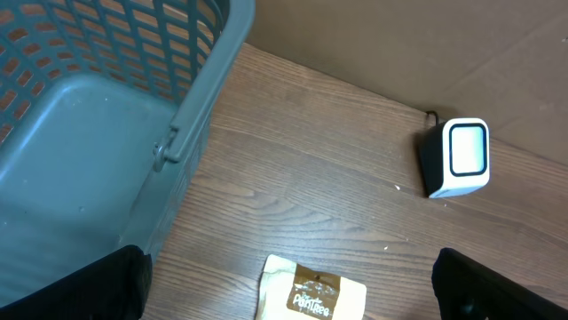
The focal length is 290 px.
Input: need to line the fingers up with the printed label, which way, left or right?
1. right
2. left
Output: 1. right
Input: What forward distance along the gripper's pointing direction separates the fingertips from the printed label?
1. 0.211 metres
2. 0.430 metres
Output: 1. 0.211 metres
